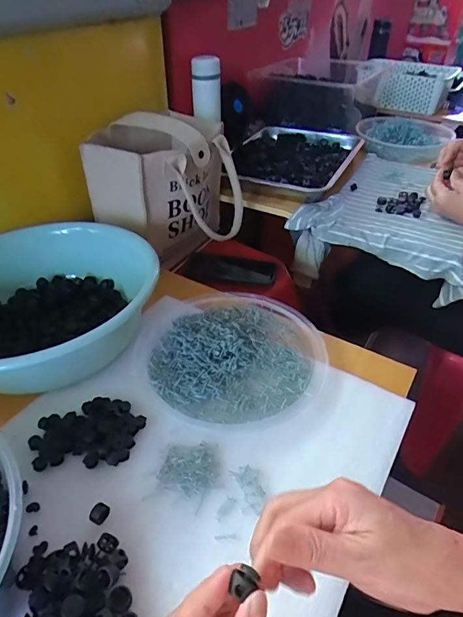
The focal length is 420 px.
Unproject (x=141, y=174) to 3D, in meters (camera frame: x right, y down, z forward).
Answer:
(-0.141, -0.210, 0.665)

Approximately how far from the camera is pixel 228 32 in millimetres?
981

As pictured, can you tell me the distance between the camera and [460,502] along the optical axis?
0.990 m

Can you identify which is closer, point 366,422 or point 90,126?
point 366,422

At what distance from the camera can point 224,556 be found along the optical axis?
0.386m

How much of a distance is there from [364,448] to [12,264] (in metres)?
0.556

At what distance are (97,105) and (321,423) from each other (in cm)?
77.5

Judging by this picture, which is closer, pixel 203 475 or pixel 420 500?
pixel 203 475

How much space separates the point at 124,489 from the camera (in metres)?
0.430

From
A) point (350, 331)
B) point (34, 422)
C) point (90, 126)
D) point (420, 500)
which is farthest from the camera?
point (350, 331)

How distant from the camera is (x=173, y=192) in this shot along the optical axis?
723 millimetres

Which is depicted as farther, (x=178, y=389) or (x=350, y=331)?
(x=350, y=331)

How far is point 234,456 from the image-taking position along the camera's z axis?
1.497ft

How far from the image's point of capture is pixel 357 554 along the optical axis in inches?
9.70

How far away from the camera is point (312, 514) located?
0.268m

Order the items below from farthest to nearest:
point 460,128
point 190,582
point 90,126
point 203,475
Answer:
point 460,128 → point 90,126 → point 203,475 → point 190,582

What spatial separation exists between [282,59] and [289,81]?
225mm

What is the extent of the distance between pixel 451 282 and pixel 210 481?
1.669 feet

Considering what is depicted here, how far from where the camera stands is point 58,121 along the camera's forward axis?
86.4cm

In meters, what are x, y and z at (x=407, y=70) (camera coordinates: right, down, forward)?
(0.492, -0.668, 1.189)

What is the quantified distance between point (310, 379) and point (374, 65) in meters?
1.056

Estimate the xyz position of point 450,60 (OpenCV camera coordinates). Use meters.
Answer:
(0.844, -0.955, 1.633)

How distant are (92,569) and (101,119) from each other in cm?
83.6
